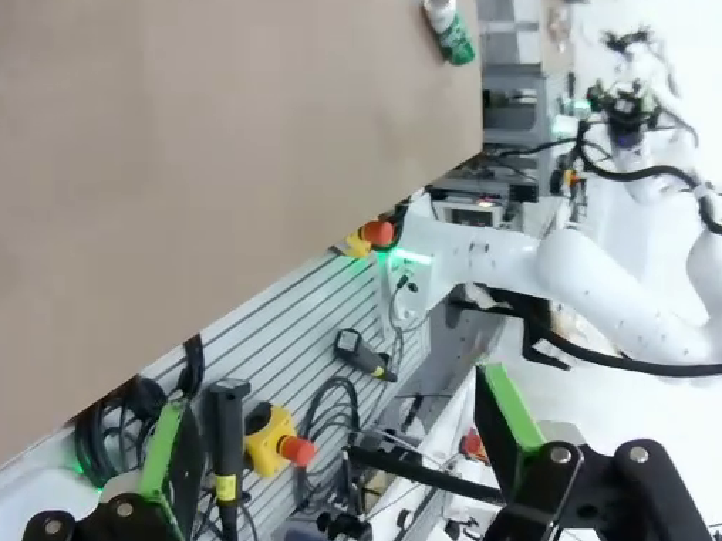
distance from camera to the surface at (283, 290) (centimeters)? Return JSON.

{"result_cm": 74.8}

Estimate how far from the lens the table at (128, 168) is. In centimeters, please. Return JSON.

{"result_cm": 35.9}

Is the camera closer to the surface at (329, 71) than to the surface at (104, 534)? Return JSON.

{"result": false}

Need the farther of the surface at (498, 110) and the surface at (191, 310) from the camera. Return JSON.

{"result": "surface at (498, 110)"}

